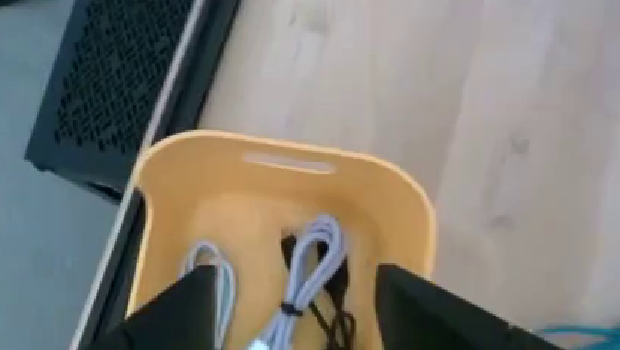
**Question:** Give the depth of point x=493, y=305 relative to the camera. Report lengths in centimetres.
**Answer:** Depth: 29.4 centimetres.

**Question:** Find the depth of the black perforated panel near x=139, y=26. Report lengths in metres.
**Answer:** The camera is 0.622 metres from the black perforated panel near x=139, y=26.

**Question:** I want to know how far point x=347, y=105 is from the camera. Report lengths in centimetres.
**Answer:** Approximately 32.1 centimetres.

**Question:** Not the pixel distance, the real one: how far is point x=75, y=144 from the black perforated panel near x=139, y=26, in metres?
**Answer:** About 0.177 metres.

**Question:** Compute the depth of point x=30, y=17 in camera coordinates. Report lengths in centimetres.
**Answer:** About 122.8 centimetres.

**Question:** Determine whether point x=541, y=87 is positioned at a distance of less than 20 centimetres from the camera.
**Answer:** No

